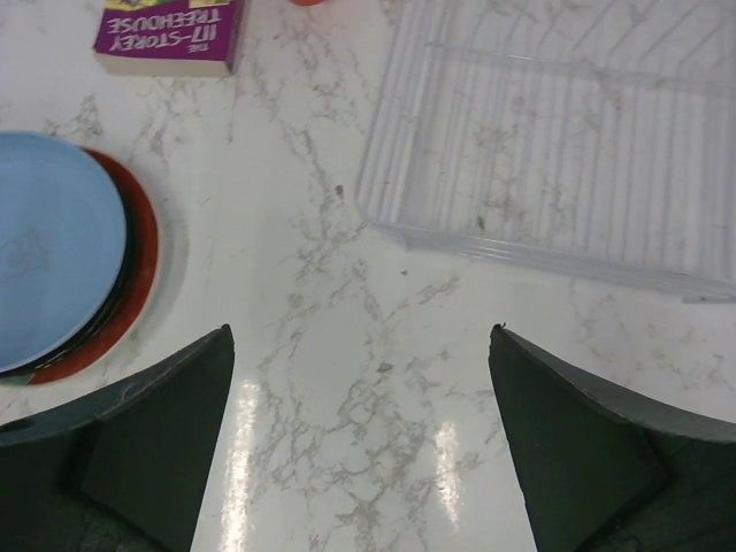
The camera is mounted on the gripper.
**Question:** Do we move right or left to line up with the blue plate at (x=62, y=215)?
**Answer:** left

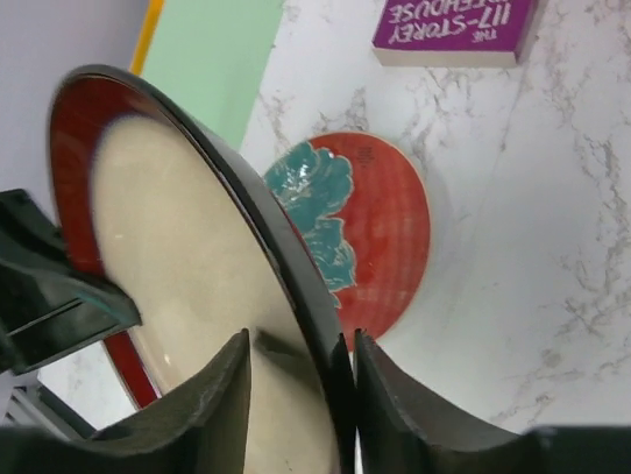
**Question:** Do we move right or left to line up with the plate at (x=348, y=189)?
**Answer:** right

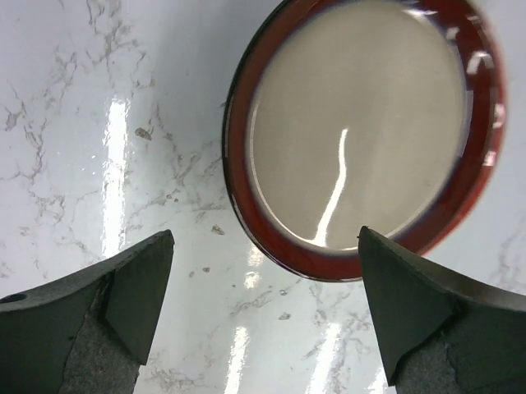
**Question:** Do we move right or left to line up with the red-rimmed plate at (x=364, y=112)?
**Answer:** right

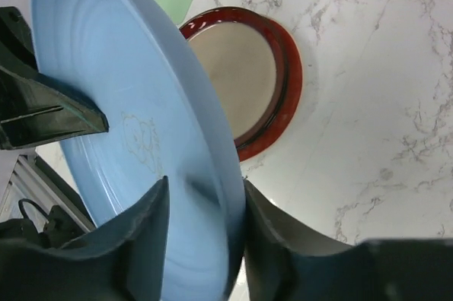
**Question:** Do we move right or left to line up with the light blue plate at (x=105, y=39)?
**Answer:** left

